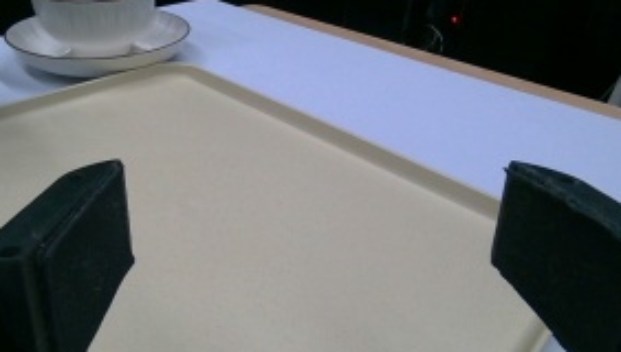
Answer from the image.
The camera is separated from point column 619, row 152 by 39.7 centimeters.
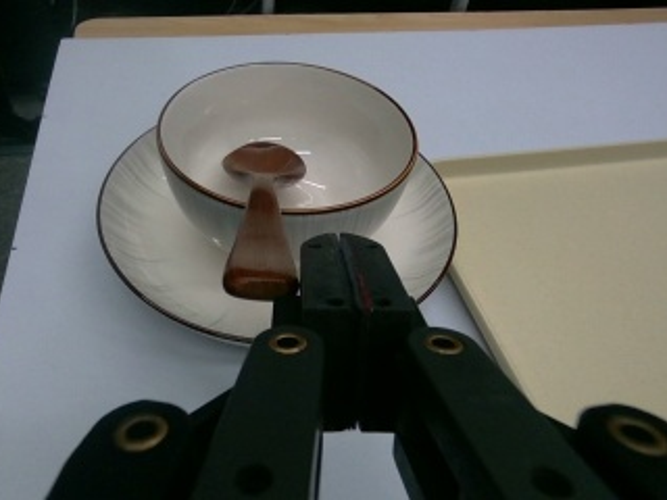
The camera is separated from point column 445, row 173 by 29.6 centimeters.
